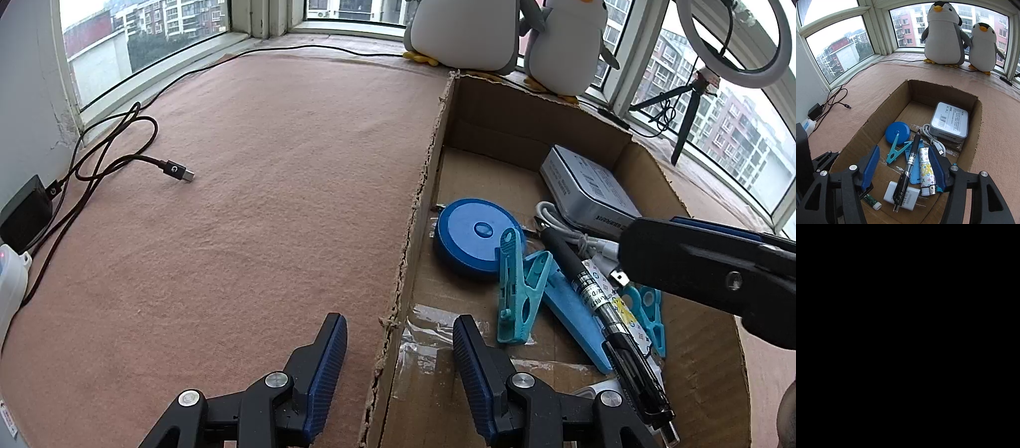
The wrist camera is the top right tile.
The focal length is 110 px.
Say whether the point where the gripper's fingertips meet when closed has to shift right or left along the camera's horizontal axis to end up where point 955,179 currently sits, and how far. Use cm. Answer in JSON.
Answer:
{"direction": "right", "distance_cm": 3.8}

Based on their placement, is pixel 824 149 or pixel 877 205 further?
pixel 824 149

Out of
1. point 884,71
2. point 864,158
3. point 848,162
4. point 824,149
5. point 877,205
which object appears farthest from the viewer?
point 884,71

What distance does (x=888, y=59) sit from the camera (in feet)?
1.765

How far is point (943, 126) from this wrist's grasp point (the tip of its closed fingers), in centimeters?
8.0

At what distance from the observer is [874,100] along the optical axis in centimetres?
30.9

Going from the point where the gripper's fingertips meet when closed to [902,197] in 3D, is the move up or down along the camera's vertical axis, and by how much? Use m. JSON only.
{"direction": "down", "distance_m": 0.064}

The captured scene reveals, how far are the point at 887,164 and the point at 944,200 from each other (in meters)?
0.119

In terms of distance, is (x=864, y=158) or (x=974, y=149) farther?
(x=974, y=149)

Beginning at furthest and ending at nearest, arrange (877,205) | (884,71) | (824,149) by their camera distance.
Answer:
(884,71), (824,149), (877,205)

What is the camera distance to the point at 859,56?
530mm

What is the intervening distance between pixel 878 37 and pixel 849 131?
58.5 cm

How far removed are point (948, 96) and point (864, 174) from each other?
20.0 cm

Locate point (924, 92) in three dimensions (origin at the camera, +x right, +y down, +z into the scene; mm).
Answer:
(38, -44, 237)

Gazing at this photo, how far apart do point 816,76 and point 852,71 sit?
21.1 cm

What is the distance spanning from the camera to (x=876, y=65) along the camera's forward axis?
0.517 metres

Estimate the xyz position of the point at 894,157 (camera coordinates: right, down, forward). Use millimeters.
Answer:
(-23, 77, 169)

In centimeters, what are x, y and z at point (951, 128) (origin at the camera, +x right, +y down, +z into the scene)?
(7.4, 2.6, 16.7)

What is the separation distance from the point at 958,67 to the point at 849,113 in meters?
0.441

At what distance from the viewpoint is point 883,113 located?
0.203 meters

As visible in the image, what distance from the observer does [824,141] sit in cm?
23.4

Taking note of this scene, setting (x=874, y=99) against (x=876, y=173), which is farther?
(x=874, y=99)

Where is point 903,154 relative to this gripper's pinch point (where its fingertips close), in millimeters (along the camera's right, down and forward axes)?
(-3, 32, 57)

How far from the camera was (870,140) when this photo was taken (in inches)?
7.46

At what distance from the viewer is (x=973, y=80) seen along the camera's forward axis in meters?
0.309

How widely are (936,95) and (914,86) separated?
56mm

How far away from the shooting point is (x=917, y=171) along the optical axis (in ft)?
0.496
